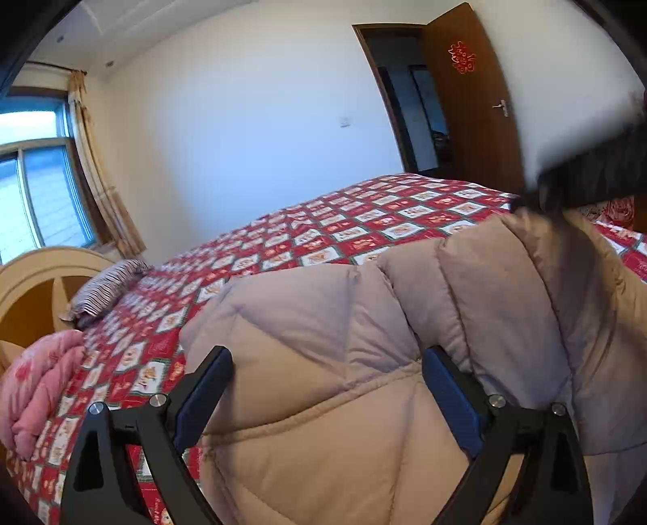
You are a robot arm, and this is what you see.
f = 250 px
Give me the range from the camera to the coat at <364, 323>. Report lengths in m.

Around 0.114 meters

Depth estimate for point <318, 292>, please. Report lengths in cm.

Around 12.6 centimeters

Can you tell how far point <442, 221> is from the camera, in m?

Around 0.511 meters

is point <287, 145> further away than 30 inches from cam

Yes

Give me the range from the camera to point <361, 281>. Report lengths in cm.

Around 12.5 centimeters

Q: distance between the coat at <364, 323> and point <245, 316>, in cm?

Around 6.2 centimeters

